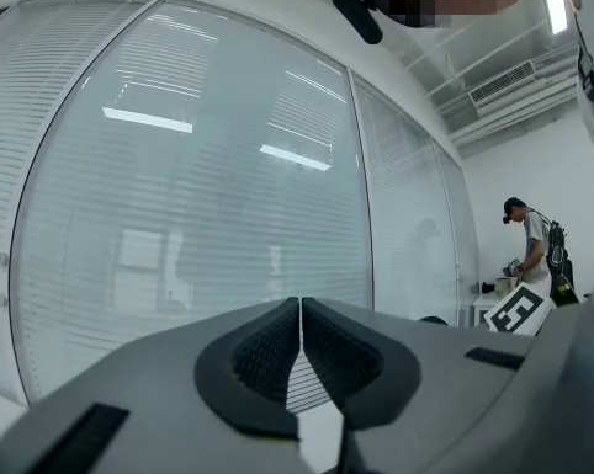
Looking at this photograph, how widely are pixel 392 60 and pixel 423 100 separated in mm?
539

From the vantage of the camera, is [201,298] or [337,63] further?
[337,63]

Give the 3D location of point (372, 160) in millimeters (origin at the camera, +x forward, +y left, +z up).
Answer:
(746, -340, 333)

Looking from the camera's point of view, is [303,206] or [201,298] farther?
[303,206]

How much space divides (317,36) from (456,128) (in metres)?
2.34

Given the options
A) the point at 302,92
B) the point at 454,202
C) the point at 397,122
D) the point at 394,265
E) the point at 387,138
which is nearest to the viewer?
the point at 302,92

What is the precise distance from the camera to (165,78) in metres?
0.35

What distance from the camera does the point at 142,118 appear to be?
0.33m

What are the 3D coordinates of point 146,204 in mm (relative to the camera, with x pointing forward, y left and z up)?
(338, 330, 60)

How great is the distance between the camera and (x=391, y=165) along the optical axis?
0.82 metres

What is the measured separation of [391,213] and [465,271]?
1239 millimetres

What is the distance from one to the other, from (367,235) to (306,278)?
301mm

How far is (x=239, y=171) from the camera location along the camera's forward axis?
0.46m

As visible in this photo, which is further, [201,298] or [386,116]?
[386,116]

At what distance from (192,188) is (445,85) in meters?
2.83

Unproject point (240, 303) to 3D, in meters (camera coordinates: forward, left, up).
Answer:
(0.431, 0.132, -0.161)

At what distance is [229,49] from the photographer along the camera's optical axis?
1.478 ft

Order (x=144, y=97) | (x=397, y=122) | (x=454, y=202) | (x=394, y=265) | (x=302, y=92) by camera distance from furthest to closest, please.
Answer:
(x=454, y=202), (x=397, y=122), (x=394, y=265), (x=302, y=92), (x=144, y=97)

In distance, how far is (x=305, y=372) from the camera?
0.47m

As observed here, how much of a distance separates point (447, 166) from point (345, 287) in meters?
1.73

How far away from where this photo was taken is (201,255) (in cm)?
39.6

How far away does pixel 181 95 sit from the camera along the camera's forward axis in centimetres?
37.6

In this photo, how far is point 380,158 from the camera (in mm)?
780
